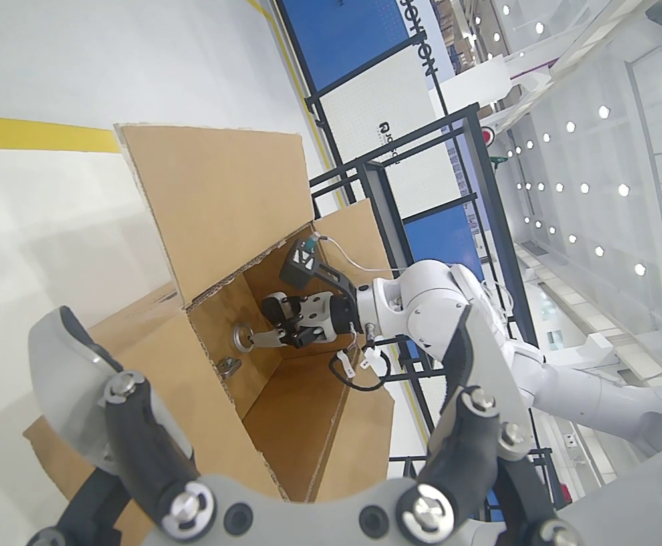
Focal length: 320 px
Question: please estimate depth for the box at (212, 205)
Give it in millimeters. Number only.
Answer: 247

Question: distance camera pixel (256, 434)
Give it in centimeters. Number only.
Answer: 40

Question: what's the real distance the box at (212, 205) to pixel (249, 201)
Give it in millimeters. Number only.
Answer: 54

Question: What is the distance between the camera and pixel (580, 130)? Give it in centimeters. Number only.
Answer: 477

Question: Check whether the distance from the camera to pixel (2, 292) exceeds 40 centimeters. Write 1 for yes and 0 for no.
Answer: 0

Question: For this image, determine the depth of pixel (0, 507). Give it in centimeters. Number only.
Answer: 19

